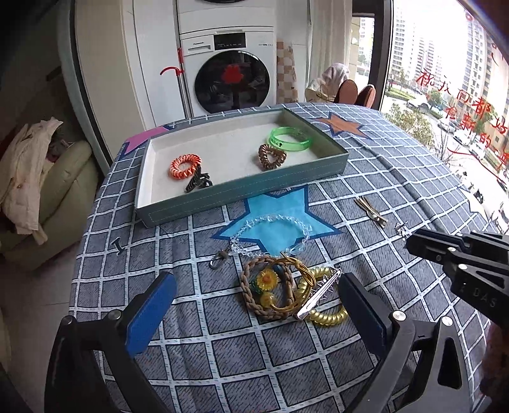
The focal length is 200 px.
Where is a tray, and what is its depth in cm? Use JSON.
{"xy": [226, 144], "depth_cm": 33.5}
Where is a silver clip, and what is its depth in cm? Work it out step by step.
Pixel: (223, 254)
Edges: (211, 268), (230, 246)
Size in pixels = √((230 − 211)² + (268 − 246)²) = 29 px
Real size ≈ 2.9 cm
Depth = focal length × real size / size in pixels = 200 × 2.9 / 29 = 20.0 cm
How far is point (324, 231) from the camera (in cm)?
20.7
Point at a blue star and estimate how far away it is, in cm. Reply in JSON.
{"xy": [273, 237], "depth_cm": 20.5}
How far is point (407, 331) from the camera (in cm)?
4.9
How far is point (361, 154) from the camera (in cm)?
31.3
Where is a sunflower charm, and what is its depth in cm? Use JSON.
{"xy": [266, 281], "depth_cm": 16.4}
